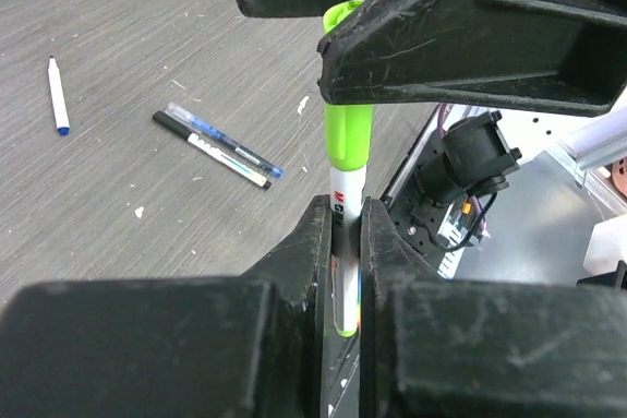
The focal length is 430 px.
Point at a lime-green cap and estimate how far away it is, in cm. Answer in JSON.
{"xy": [347, 122], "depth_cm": 10.1}
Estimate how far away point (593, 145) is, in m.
0.776
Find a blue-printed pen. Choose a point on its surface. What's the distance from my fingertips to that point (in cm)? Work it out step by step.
Where the fingertips would meet: pixel (342, 206), depth ~ 14.9 cm
Blue-printed pen: pixel (176, 111), depth ~ 45.4 cm
Forward = object depth - fingertip depth = 45.4 - 14.9 = 30.5 cm
Right of the fingertips ~ -18.3 cm
Down from the fingertips ~ -6.6 cm
Distance = sqrt(forward**2 + right**2 + down**2) = sqrt(30.5**2 + (-18.3)**2 + (-6.6)**2) = 36.2 cm
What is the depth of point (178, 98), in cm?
47.0
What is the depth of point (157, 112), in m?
0.442
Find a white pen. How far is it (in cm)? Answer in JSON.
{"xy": [55, 74], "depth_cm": 41.1}
